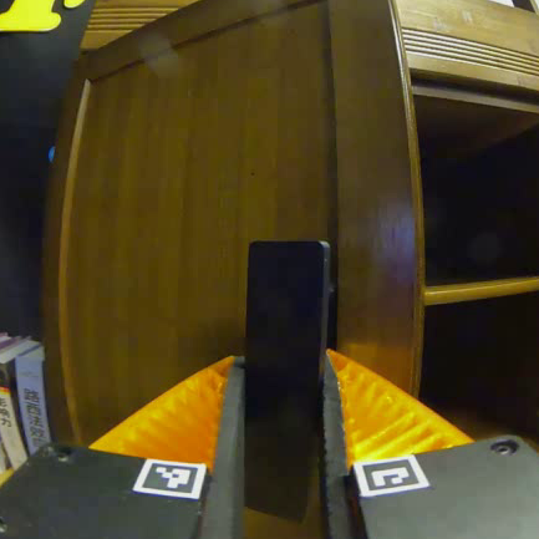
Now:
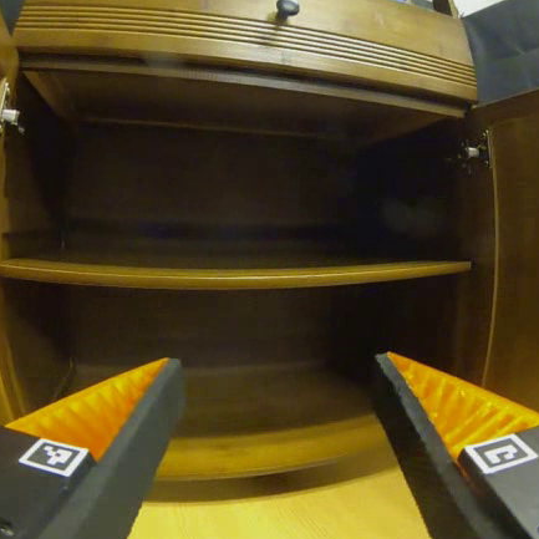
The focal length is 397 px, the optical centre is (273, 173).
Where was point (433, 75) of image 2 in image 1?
[529, 73]
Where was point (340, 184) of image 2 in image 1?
[432, 201]
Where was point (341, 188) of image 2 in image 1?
[433, 205]
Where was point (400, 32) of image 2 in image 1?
[490, 30]
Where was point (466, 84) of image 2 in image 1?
out of view
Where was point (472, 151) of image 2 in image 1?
out of view
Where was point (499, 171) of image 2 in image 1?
out of view
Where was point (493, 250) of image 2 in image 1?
out of view
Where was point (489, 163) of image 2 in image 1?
out of view
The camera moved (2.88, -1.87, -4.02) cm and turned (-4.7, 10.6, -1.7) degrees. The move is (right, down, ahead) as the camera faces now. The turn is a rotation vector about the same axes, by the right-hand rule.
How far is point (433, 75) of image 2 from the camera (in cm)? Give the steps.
Match in image 1: (529, 73)
Lens distortion: too large to triangulate
Depth ≈ 47.0 cm
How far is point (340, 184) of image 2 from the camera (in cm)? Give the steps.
Match in image 1: (432, 201)
Lens distortion: too large to triangulate
Depth ≈ 81.8 cm
